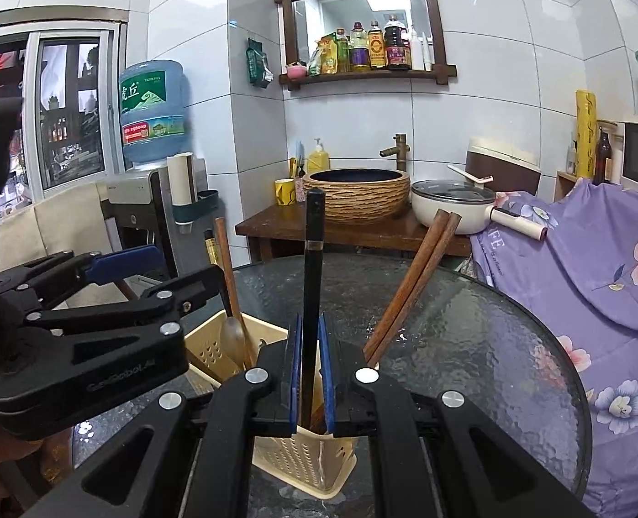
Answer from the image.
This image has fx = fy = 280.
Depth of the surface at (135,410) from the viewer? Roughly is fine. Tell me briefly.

The depth at the surface at (135,410) is 28 cm.

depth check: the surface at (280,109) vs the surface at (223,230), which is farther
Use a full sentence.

Out of the surface at (280,109) and the surface at (223,230), the one further from the camera is the surface at (280,109).

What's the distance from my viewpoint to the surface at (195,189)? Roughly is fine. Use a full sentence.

The z-distance from the camera to the surface at (195,189) is 86 cm.

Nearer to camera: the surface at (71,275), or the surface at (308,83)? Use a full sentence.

Looking at the surface at (71,275) and the surface at (308,83), what sits nearer the lens is the surface at (71,275).

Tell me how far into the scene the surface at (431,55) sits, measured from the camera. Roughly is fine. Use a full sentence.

The camera sees the surface at (431,55) at a depth of 86 cm.

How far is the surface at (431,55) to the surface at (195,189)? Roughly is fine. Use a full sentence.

The vector from the surface at (431,55) to the surface at (195,189) has a length of 106 cm.

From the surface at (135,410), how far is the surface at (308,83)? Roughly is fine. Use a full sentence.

The surface at (308,83) lies at a distance from the surface at (135,410) of about 131 cm.

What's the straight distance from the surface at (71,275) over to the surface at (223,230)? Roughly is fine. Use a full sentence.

The surface at (223,230) lies at a distance from the surface at (71,275) of about 14 cm.

